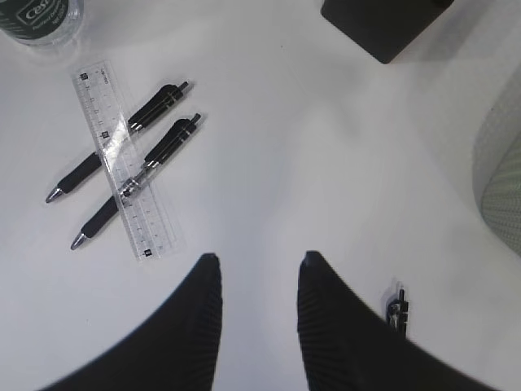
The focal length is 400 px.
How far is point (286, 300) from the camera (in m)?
0.330
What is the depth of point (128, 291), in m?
0.327
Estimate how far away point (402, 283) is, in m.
0.333
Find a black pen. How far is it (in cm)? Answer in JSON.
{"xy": [180, 133], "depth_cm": 32.8}
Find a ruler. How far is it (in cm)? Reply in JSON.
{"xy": [147, 224], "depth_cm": 32.9}
